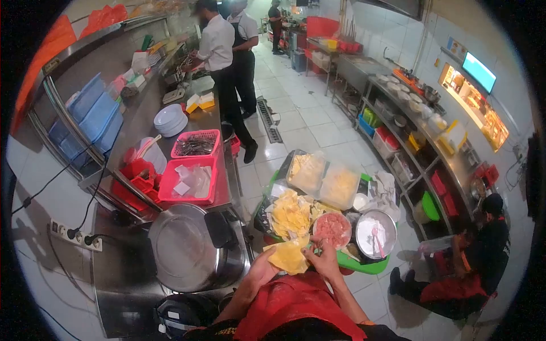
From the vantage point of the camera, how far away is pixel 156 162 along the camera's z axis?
0.83m

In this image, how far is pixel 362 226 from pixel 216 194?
0.73 m

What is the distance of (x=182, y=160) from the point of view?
0.87m

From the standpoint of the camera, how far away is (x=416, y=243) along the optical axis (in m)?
1.39

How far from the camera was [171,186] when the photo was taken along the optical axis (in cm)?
80.7

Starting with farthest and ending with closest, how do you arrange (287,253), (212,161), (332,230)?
(212,161) > (332,230) > (287,253)

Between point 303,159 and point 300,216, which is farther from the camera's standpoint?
point 303,159

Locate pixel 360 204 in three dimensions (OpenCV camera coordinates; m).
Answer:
(0.425, 0.130, 0.774)

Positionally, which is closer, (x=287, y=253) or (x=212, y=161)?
(x=287, y=253)

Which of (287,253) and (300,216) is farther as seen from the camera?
(300,216)

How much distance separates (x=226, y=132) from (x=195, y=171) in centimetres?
86.8

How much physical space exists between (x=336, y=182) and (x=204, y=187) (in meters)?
0.66

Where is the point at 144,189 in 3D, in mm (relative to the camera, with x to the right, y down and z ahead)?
(-590, 56, 638)

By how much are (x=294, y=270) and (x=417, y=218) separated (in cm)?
162.6

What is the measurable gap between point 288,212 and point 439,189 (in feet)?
4.74

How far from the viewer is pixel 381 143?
169.6 cm

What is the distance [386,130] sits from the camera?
5.466ft

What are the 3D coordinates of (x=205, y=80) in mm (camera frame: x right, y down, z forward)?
(-756, -1067, 1610)

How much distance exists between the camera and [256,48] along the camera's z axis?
4.89 metres

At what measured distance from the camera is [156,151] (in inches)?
32.67

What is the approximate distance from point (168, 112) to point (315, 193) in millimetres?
1141

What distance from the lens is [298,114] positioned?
2521 millimetres

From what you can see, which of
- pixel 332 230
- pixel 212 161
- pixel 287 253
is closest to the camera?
pixel 287 253
